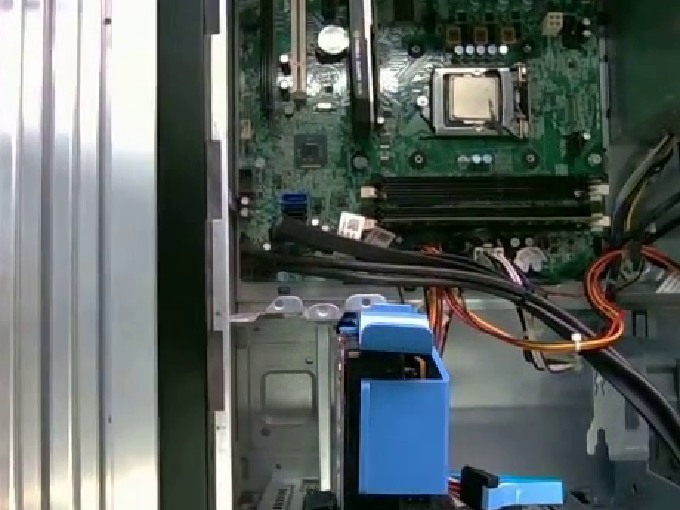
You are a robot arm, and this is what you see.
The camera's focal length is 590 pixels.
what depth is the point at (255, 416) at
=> Approx. 15.3 inches
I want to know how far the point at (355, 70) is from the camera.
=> Approx. 12.9 inches
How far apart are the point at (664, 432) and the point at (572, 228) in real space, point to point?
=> Approx. 6.0 inches
